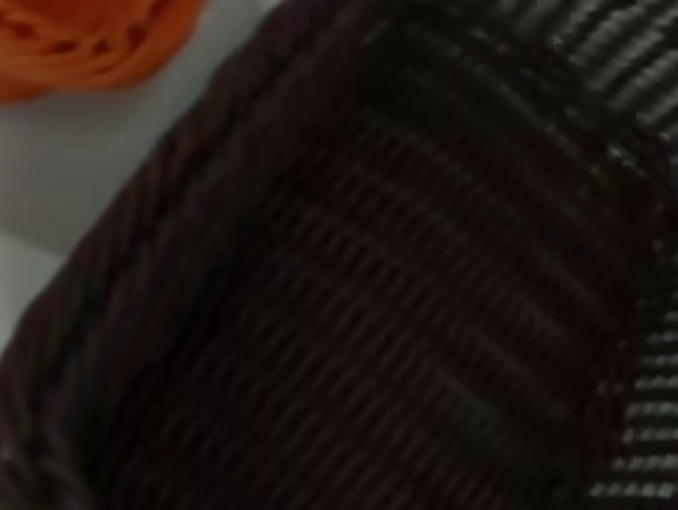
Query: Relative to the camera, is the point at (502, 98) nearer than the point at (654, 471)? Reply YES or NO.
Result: NO
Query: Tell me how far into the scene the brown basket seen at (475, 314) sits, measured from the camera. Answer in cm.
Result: 41
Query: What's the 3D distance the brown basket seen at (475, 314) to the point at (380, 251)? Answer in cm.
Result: 4
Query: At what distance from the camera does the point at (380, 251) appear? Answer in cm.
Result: 40
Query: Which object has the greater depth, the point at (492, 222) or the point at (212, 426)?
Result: point at (492, 222)
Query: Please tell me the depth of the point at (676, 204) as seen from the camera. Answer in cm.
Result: 46
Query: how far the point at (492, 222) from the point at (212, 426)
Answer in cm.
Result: 12
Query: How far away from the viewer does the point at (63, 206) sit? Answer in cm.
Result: 37
